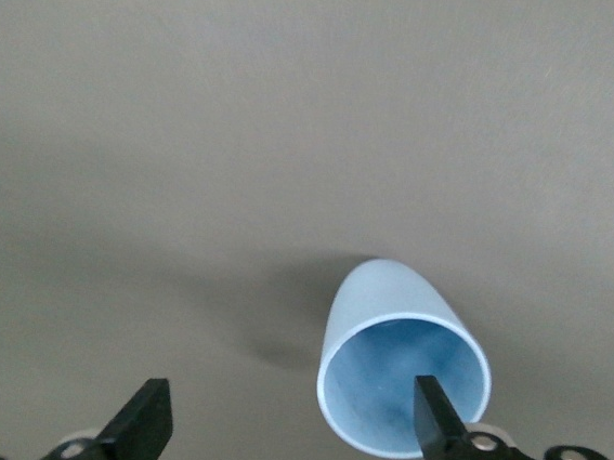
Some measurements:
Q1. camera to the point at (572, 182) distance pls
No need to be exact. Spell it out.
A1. ten inches

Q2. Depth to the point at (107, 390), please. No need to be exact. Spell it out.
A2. thirteen inches

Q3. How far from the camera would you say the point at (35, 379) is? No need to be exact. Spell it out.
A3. thirteen inches

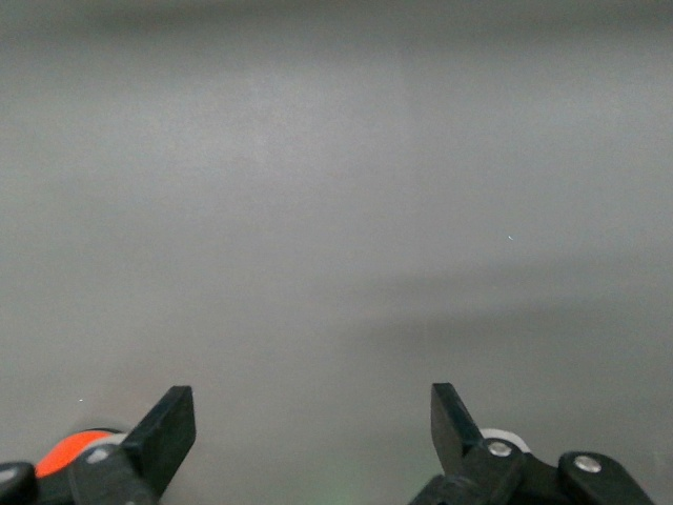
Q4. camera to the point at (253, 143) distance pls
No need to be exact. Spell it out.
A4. twenty-three inches

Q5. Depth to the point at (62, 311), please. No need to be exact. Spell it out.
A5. twenty-five inches

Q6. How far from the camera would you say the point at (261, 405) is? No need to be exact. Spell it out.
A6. twenty-six inches

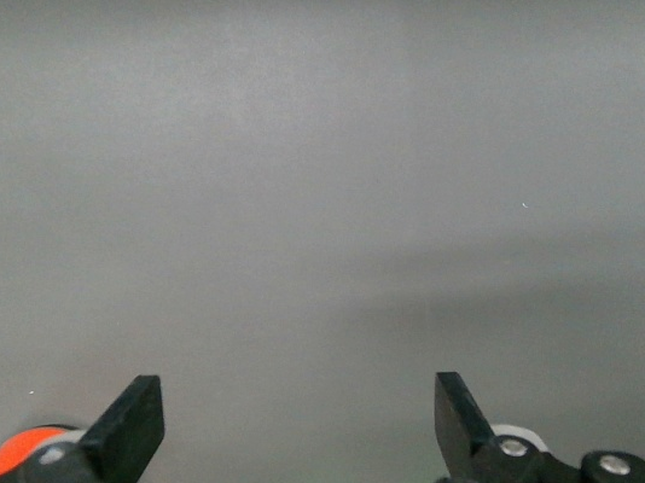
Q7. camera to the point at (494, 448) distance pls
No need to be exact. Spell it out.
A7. four inches

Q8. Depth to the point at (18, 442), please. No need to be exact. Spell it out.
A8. twenty-five inches

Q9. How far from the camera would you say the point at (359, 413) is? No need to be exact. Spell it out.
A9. twenty-six inches

